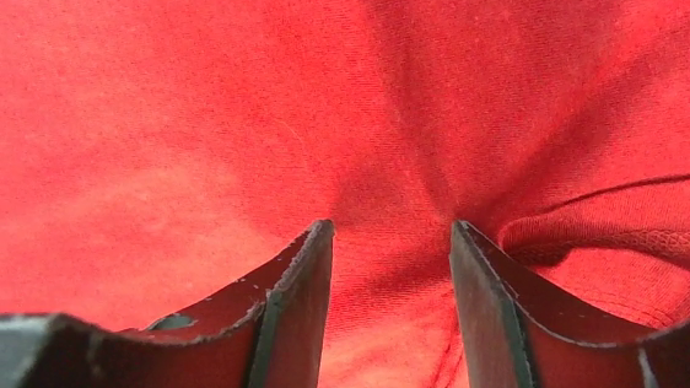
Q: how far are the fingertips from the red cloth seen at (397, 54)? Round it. 5 cm.
